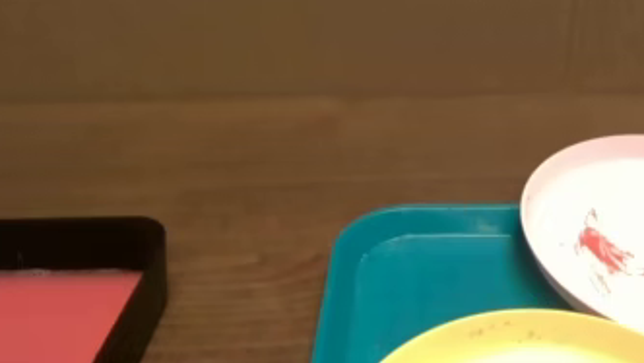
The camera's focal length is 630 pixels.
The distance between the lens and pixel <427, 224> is 15.9 in.
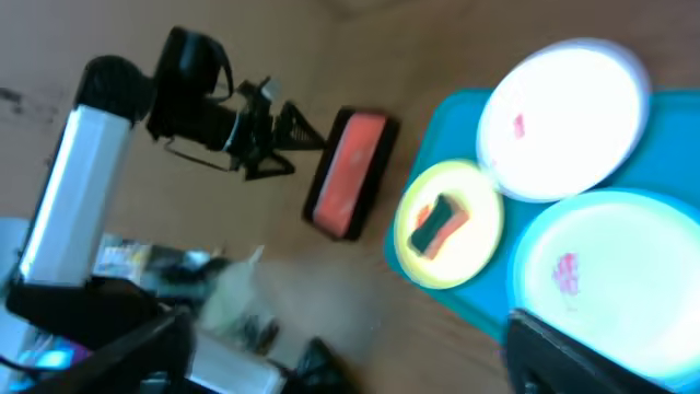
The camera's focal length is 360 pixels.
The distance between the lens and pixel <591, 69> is 15.3 in.
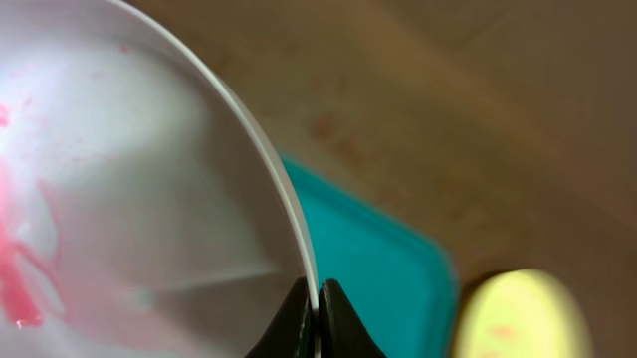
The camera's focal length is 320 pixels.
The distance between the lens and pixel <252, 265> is 4.7 in.
